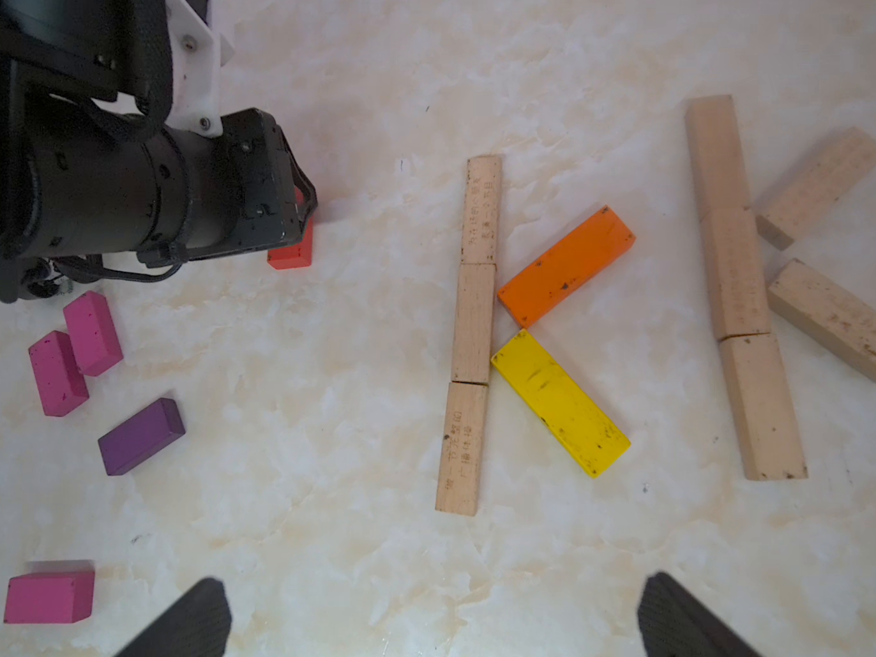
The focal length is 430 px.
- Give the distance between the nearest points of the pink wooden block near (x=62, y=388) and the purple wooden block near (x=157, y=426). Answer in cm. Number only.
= 4.5
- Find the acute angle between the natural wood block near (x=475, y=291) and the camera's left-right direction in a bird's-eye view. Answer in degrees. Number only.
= 85
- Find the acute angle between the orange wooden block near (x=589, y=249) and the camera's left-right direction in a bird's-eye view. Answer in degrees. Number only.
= 34
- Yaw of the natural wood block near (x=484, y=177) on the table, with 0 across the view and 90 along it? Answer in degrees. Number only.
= 85
